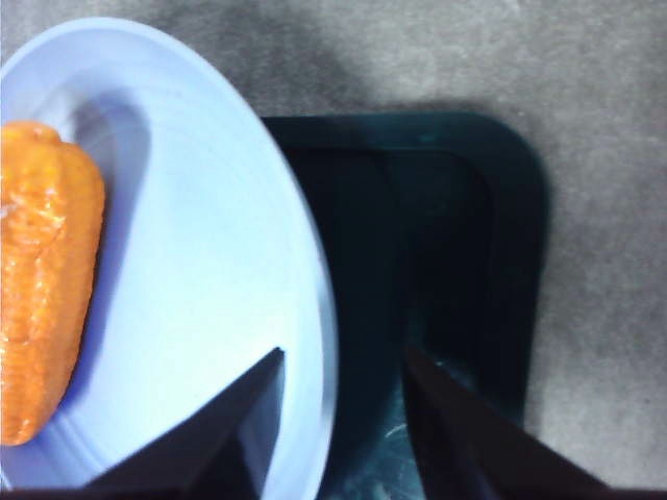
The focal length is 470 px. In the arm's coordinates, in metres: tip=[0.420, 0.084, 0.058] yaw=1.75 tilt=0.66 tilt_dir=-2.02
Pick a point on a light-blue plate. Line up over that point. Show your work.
Light-blue plate: pixel (210, 261)
Spot straight below the gripper: (345, 361)
Offset right in the image ~ -0.061 m
Offset up in the image ~ 0.024 m
Image right, in the arm's axes = (cos(yaw), sin(yaw)) = (cos(1.75), sin(1.75)) = (-0.178, 0.984)
Image up, in the arm's axes = (-sin(yaw), cos(yaw)) = (-0.984, -0.178)
Move = offset right * image right + offset up * image up = -0.061 * (-0.178, 0.984) + 0.024 * (-0.984, -0.178) = (-0.013, -0.064) m
New position = tip + move = (0.420, 0.084) + (-0.013, -0.064) = (0.407, 0.020) m
Distance to move = sqrt((-0.013)**2 + (-0.064)**2) = 0.065 m
Lined up before the move (within 0.02 m)? 0.065 >= 0.02, so no
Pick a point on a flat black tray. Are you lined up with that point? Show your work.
Flat black tray: pixel (459, 261)
Spot straight below the gripper: (345, 361)
Offset right in the image ~ 0.025 m
Offset up in the image ~ 0.027 m
Image right, in the arm's axes = (cos(yaw), sin(yaw)) = (cos(1.75), sin(1.75)) = (-0.178, 0.984)
Image up, in the arm's axes = (-sin(yaw), cos(yaw)) = (-0.984, -0.178)
Move = offset right * image right + offset up * image up = 0.025 * (-0.178, 0.984) + 0.027 * (-0.984, -0.178) = (-0.031, 0.020) m
New position = tip + move = (0.420, 0.084) + (-0.031, 0.020) = (0.389, 0.104) m
Distance to move = sqrt((-0.031)**2 + 0.020**2) = 0.037 m
Lined up (within 0.02 m)? 0.037 >= 0.02, so no
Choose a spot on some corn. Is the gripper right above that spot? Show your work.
Corn: pixel (42, 282)
Spot straight below the gripper: (345, 361)
Offset right in the image ~ -0.112 m
Offset up in the image ~ 0.016 m
Image right, in the arm's axes = (cos(yaw), sin(yaw)) = (cos(1.75), sin(1.75)) = (-0.178, 0.984)
Image up, in the arm's axes = (-sin(yaw), cos(yaw)) = (-0.984, -0.178)
Move = offset right * image right + offset up * image up = -0.112 * (-0.178, 0.984) + 0.016 * (-0.984, -0.178) = (0.004, -0.113) m
New position = tip + move = (0.420, 0.084) + (0.004, -0.113) = (0.424, -0.029) m
Distance to move = sqrt(0.004**2 + (-0.113)**2) = 0.113 m
Lined up (within 0.02 m)? 0.113 >= 0.02, so no
